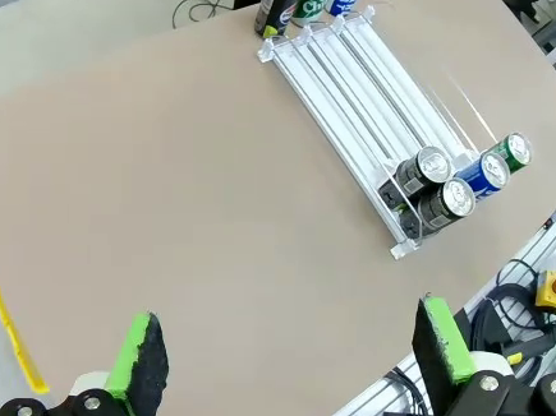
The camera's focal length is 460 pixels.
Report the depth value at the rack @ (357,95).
Approx. 72.3 cm.

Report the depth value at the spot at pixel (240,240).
Approx. 59.8 cm.

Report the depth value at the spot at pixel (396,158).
Approx. 70.4 cm.

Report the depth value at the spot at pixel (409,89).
Approx. 76.2 cm.

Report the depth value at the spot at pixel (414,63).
Approx. 79.5 cm.

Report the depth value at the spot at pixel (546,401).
Approx. 8.6 cm.

